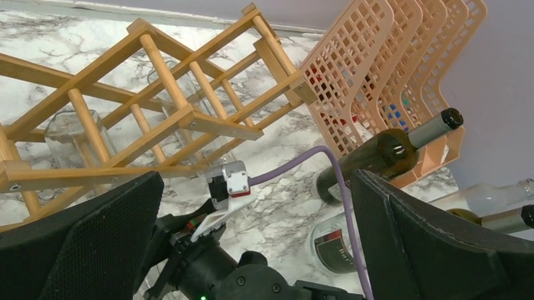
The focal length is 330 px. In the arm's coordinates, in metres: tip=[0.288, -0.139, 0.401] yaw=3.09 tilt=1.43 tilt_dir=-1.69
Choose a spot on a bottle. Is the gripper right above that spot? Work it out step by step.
Bottle: at (386, 156)
Spot straight below the gripper: (175, 256)
Offset right in the picture ≈ 0.283 m
Offset up in the picture ≈ 0.163 m
Picture right, in the arm's axes = (cos(yaw), sin(yaw)) = (cos(3.09), sin(3.09)) = (-0.999, 0.052)
Picture up, in the arm's axes = (-sin(yaw), cos(yaw)) = (-0.052, -0.999)
Move = offset right × picture right + offset up × picture up = 0.283 × (-0.999, 0.052) + 0.163 × (-0.052, -0.999) = (-0.291, -0.148) m
Goal = tip + move = (0.288, -0.139) + (-0.291, -0.148) = (-0.003, -0.287) m
Distance to move = √((-0.291)² + (-0.148)²) = 0.326 m
Lined up (within 0.02 m)? 0.326 ≥ 0.02, so no
